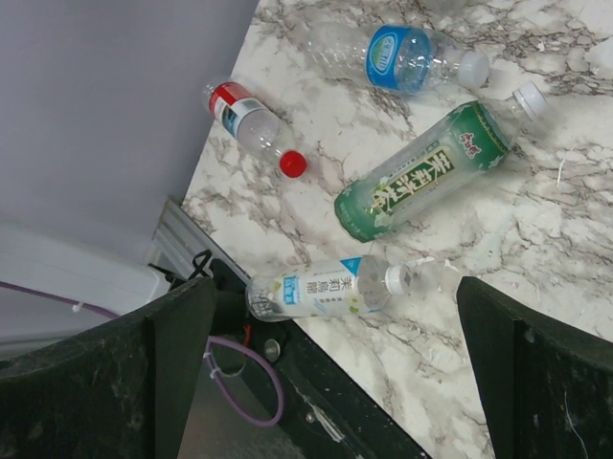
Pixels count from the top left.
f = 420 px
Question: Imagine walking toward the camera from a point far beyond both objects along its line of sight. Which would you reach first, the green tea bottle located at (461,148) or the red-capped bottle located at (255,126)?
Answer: the red-capped bottle

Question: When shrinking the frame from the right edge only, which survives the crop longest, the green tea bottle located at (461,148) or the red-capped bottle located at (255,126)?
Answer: the red-capped bottle

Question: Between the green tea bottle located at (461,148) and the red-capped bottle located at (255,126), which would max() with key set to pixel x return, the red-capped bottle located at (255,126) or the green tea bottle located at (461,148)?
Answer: the green tea bottle

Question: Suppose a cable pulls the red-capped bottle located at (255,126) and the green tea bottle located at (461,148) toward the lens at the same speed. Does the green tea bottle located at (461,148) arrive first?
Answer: yes

